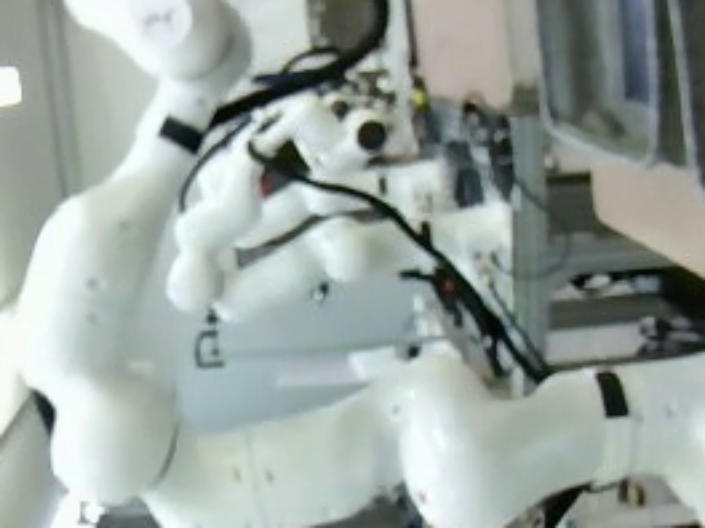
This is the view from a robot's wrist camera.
Q: From this vantage point, how far off is the surface at x=623, y=36?
A: About 0.91 meters
Q: the surface at x=38, y=41 vs the surface at x=490, y=393, which is further away
A: The surface at x=38, y=41
Q: Is it more than 3 meters from the camera to the surface at x=564, y=225?
A: No
Q: Say which is more distant from the camera: the surface at x=36, y=78 or the surface at x=551, y=334.
A: The surface at x=36, y=78
Q: How much distance separates the camera from the surface at x=623, y=134?
A: About 0.91 meters
Q: I'm wondering how far the surface at x=623, y=134 is from the surface at x=36, y=78.
A: About 5.01 meters
